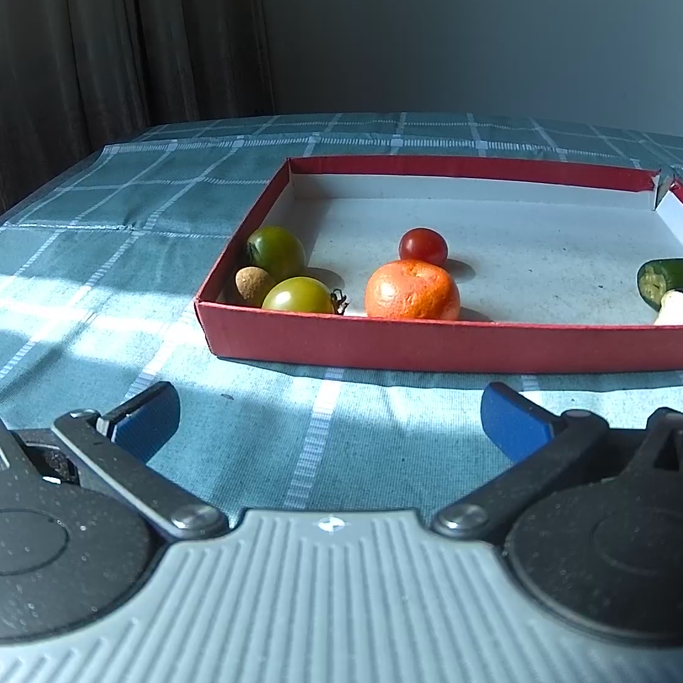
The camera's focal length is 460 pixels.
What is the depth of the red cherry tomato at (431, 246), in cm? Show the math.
Physical size ~ 2.8 cm
Endpoints: (400, 241), (448, 250)
Size in pixels = sqrt((448 - 400)**2 + (250 - 241)**2) = 49 px
Depth = focal length * physical size / size in pixels = 460 * 2.8 / 49 = 26.3 cm
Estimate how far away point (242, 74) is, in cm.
118.0
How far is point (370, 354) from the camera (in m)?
0.20
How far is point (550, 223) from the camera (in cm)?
29.8
